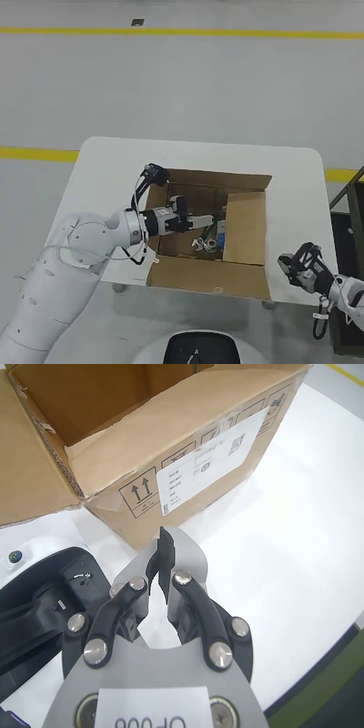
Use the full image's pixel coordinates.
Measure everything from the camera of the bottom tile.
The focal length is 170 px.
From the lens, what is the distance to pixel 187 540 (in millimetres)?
107

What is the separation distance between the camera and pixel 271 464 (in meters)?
0.293

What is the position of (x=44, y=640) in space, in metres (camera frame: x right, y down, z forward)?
(-0.472, 0.330, 0.500)

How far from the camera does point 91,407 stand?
0.321m

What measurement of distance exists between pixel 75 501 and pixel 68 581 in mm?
643

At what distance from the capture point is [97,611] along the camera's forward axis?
68 mm

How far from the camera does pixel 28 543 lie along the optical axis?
1.750 feet

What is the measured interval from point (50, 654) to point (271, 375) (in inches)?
33.55

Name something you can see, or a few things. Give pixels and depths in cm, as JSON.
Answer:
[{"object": "tabletop", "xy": [292, 519], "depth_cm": 26.6}]

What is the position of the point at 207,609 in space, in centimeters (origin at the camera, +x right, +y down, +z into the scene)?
(1.1, 2.8, 7.3)

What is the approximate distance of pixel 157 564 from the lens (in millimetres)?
111

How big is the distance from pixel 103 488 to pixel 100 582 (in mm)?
581

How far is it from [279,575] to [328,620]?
0.083 m

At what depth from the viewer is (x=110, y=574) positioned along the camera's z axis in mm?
243

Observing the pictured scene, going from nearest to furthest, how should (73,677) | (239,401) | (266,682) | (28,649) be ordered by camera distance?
(73,677) < (239,401) < (266,682) < (28,649)

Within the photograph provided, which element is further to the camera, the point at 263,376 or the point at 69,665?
the point at 263,376

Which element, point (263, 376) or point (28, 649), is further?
point (28, 649)

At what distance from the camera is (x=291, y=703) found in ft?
0.689
